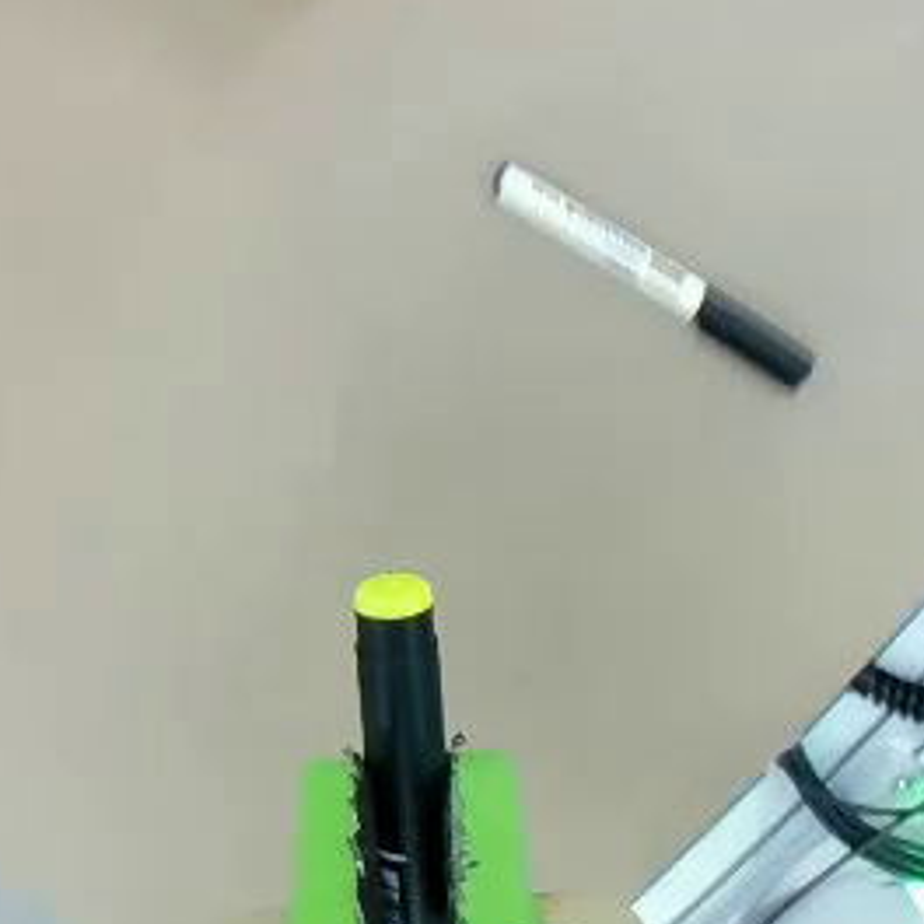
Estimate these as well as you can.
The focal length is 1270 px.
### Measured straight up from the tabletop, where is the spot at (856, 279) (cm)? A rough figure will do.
Around 0 centimetres.

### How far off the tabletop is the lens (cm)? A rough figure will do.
Around 48 centimetres.

